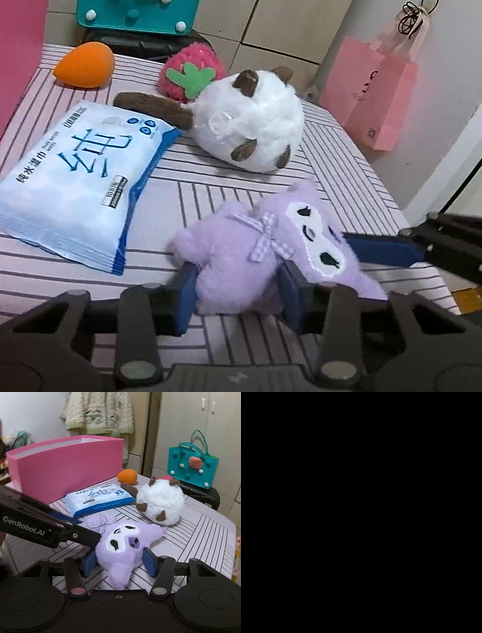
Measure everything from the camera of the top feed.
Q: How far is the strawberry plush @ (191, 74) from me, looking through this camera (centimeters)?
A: It's 28.9 cm away.
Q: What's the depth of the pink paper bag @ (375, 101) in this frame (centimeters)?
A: 87.5 cm.
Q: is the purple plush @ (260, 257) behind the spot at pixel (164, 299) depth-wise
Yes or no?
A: yes
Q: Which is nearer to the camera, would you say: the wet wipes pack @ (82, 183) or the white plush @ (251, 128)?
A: Going with the wet wipes pack.
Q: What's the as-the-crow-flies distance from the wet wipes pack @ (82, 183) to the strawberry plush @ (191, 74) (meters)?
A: I'd say 0.165 m.
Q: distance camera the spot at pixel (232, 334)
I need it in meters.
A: It's about 0.156 m away.
